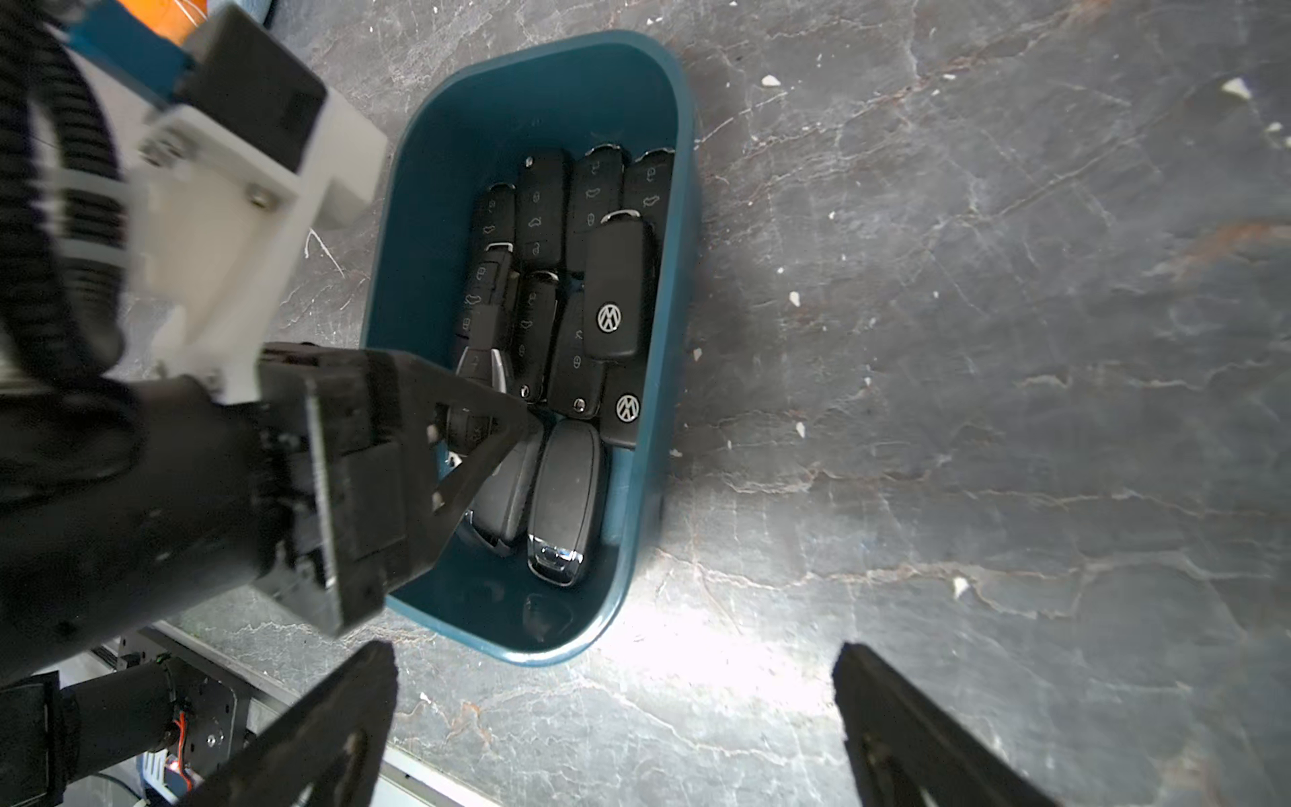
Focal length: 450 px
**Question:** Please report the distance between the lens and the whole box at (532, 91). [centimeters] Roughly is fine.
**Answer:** From the lens, the whole box at (532, 91) is about 22 cm away.

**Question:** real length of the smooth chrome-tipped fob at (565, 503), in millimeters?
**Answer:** The real-world length of the smooth chrome-tipped fob at (565, 503) comes to approximately 79 mm.

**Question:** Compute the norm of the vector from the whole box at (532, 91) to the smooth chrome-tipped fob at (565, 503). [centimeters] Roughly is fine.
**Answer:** The Euclidean distance from the whole box at (532, 91) to the smooth chrome-tipped fob at (565, 503) measures 19 cm.

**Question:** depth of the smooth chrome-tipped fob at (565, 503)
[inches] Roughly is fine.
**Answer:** The distance from the camera to the smooth chrome-tipped fob at (565, 503) is 9 in.

